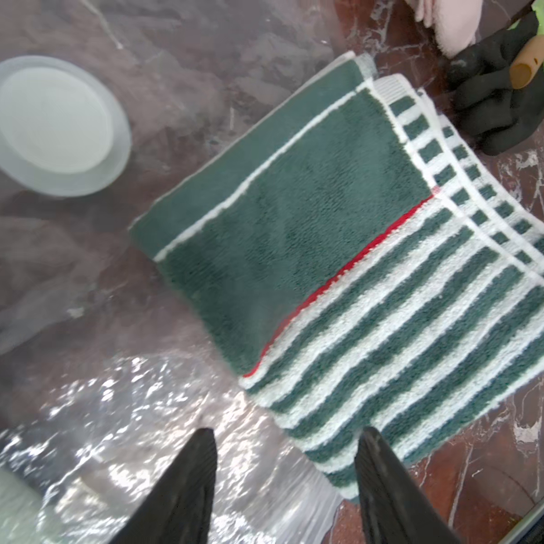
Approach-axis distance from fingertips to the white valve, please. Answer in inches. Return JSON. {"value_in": 2.9}
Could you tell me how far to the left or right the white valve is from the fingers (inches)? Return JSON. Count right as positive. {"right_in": -3.8}
